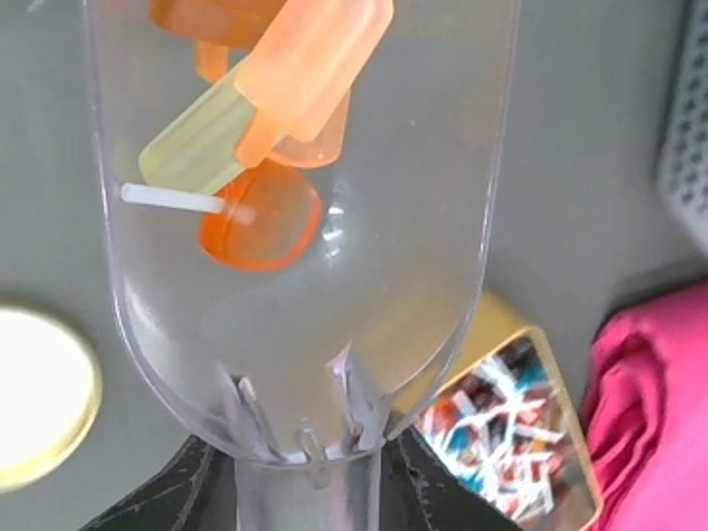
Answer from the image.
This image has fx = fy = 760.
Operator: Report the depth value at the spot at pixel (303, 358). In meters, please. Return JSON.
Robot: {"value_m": 0.124}
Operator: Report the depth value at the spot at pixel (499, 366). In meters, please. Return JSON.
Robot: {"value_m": 0.398}
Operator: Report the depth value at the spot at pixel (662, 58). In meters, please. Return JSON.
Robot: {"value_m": 0.381}
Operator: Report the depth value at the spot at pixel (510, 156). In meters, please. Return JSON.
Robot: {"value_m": 0.366}
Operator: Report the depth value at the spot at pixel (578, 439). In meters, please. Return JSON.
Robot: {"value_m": 0.426}
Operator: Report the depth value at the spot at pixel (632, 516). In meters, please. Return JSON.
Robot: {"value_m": 0.476}
